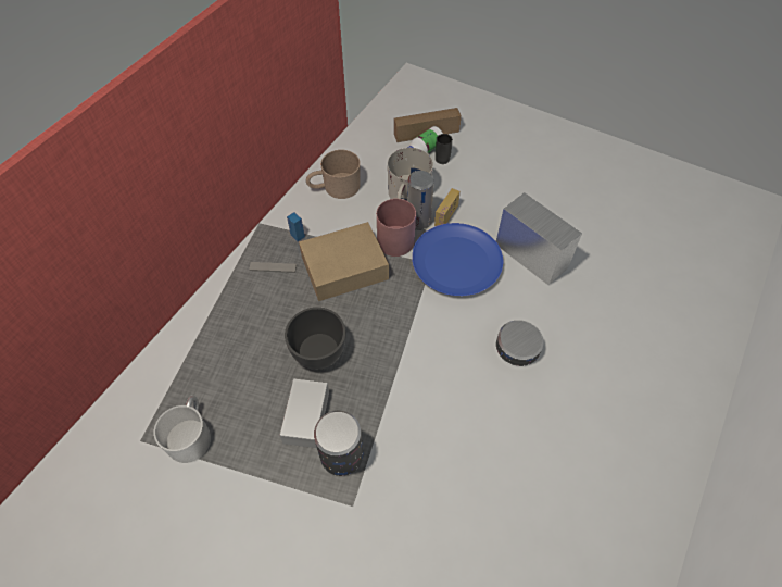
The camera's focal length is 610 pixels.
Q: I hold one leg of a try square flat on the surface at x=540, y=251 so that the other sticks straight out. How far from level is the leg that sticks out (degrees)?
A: 0°
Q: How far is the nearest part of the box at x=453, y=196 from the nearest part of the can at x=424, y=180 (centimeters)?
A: 0.9cm
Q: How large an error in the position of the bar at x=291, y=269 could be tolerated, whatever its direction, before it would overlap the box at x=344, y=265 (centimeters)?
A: 1.6cm
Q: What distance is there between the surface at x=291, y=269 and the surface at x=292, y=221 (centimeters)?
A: 9.9cm
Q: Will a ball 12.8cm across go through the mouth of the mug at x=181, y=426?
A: no
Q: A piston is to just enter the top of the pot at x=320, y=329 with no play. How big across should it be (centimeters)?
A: 10.2cm
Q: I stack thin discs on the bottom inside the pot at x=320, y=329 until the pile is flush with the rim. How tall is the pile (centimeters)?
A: 6.6cm
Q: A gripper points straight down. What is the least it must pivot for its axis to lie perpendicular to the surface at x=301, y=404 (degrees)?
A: 0°
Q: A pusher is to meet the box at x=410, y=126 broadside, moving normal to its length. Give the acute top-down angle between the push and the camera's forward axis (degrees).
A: 14°
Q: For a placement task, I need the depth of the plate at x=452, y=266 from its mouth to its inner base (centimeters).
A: 1.4cm
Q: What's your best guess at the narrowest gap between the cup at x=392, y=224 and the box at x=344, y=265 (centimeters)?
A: 0.9cm
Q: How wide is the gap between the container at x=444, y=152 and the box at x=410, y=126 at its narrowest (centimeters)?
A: 6.1cm
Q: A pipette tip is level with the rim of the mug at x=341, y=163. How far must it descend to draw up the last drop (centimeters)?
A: 6.7cm
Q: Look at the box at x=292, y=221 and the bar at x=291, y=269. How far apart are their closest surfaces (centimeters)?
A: 6.1cm
